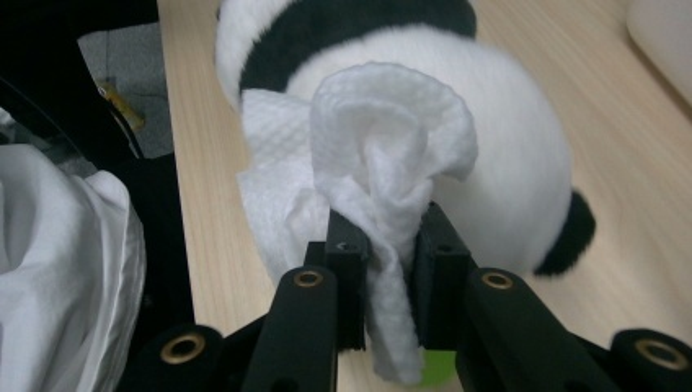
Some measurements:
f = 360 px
> Of the two, the spot at pixel (133, 35) and the spot at pixel (413, 75), which one is farther back?
spot at pixel (133, 35)
> Find the depth of the wipe at (384, 147). Measure in mm. Just the number.
86
> How far does the camera sit from the spot at pixel (306, 187) (mm)? Just the number.
100
> As seen in the photo, which lies farther from the camera: the spot at pixel (560, 121) or the spot at pixel (596, 332)?
spot at pixel (560, 121)
> Is the spot at pixel (88, 314) more than 400 mm from where the picture was taken?
No.
> Distance of the spot at pixel (477, 183) from the lens (mm)? Just the number.
98
